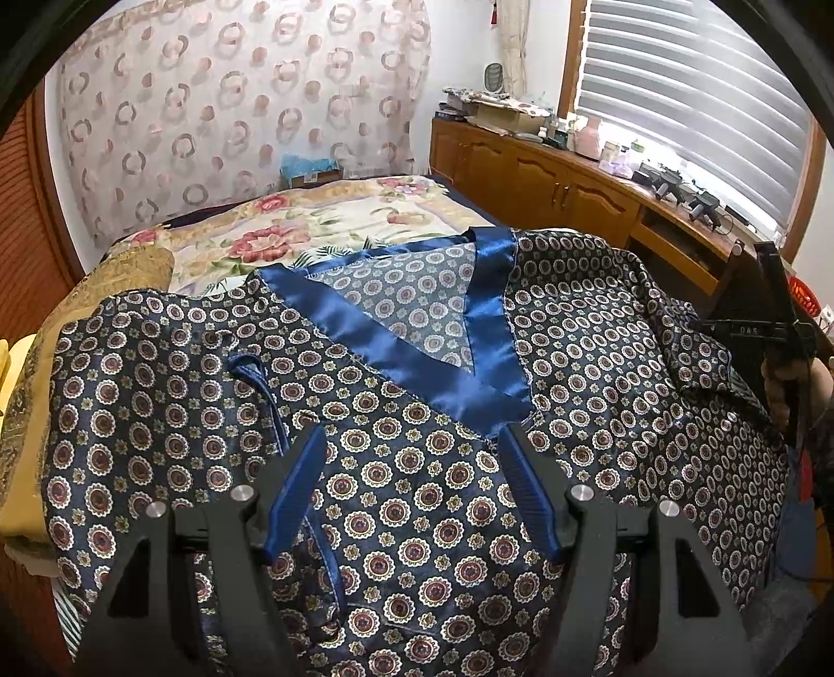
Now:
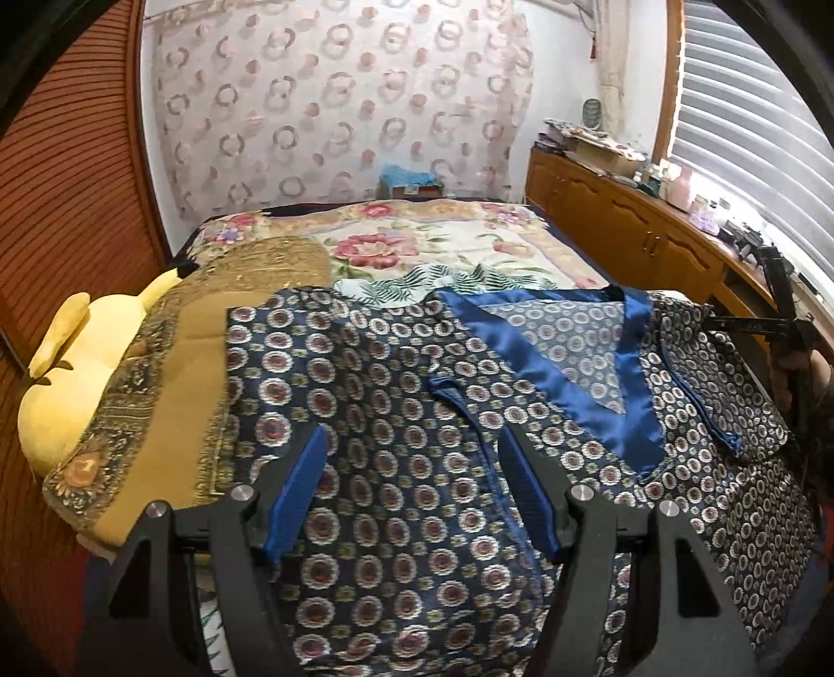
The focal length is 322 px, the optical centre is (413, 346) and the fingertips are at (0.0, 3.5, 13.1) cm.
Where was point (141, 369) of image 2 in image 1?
[20, 393]
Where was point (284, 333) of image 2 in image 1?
[94, 337]
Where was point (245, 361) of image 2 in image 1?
[60, 366]
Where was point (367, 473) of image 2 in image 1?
[151, 455]
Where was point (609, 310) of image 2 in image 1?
[453, 252]
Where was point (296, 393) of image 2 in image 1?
[87, 386]
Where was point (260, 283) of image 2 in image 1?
[100, 297]
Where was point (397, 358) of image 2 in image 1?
[198, 342]
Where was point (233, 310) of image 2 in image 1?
[65, 325]
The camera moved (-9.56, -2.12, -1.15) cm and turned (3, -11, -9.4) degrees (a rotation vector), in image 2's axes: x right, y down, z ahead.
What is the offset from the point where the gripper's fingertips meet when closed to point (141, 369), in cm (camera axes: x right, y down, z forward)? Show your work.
In image 1: (20, 393)
Lens distortion: too large to triangulate
Depth ≈ 15.6 cm
Right of the camera ≈ -18.2 cm
Down from the camera ≈ 1.6 cm
From the fingertips = (right, down, depth) − fingertips = (-18.2, 1.6, 15.6) − (0.0, 3.5, 13.1) = (-18.2, -1.9, 2.5) cm
Would closing now pinch that exact spot? no
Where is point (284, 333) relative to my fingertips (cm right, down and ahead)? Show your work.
In image 1: (94, 337)
Lens distortion: too large to triangulate
Depth ≈ 17.1 cm
Right of the camera ≈ -7.3 cm
Down from the camera ≈ -0.7 cm
From the fingertips = (right, down, depth) − fingertips = (-7.3, -0.7, 17.1) − (0.0, 3.5, 13.1) = (-7.3, -4.2, 4.0) cm
Would closing now pinch that exact spot? no
